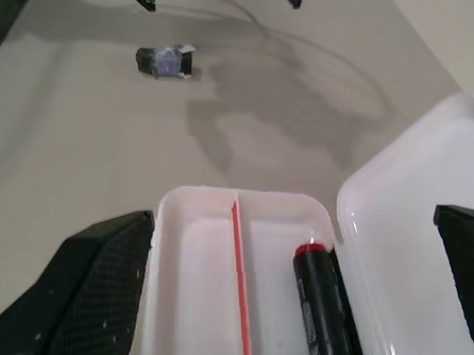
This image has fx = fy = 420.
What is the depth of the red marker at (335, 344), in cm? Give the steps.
True size ≈ 2.1 cm
Endpoints: (309, 349), (358, 340)
Size in the image = √((358 - 309)² + (349 - 340)²) = 50 px
Distance from the camera = focal length × true size / size in the image = 420 × 2.1 / 50 = 17.6 cm
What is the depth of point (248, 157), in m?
0.254
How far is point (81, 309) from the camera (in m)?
0.064
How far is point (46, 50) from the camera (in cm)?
28.6
